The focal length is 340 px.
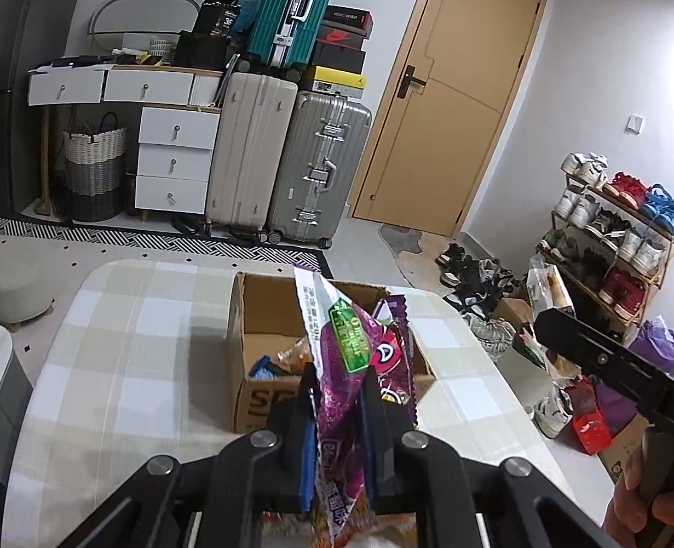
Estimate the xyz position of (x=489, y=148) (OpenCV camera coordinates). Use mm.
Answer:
(1379, -1155, 2694)

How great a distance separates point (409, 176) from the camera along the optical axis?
2.675m

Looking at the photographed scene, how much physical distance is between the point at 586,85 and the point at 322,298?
2.986 metres

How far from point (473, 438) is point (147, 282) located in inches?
26.52

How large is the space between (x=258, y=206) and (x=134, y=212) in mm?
852

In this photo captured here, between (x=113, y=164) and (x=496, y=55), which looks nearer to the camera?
(x=113, y=164)

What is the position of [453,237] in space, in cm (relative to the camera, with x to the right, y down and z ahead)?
(114.6, -36.8, 317.3)

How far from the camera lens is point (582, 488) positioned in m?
1.099

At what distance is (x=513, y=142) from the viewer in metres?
2.650

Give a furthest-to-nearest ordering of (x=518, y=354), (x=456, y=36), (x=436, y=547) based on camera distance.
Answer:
(x=456, y=36)
(x=518, y=354)
(x=436, y=547)

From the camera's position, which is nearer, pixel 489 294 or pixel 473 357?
pixel 473 357

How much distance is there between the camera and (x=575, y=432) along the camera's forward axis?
144.6cm

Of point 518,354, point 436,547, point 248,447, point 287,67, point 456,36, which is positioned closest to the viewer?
point 436,547

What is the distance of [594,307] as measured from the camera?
167.0cm

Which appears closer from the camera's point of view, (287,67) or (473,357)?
(473,357)

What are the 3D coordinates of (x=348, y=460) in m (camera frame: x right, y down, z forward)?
(0.004, 0.064, 0.103)

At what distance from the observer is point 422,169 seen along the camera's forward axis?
8.754 feet

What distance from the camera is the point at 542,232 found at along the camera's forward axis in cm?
234.8

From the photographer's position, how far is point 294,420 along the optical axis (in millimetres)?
83

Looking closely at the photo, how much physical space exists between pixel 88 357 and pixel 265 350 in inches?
11.63

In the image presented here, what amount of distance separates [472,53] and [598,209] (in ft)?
5.026

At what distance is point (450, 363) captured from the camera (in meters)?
0.649

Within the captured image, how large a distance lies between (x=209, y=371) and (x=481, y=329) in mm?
1615
